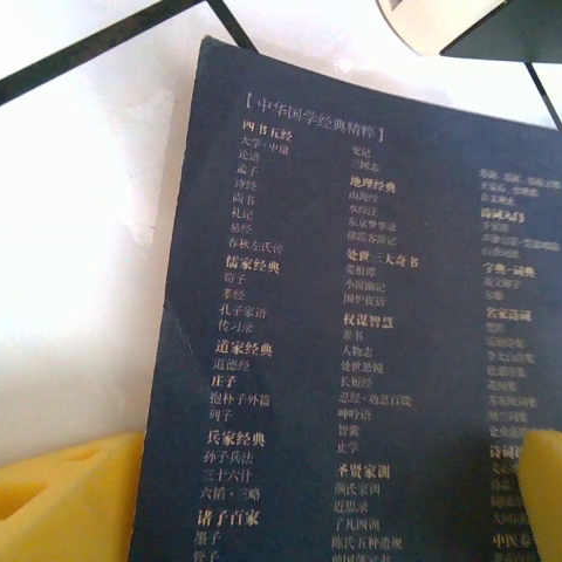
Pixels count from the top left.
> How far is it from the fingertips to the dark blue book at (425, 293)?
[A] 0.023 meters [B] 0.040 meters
[B]
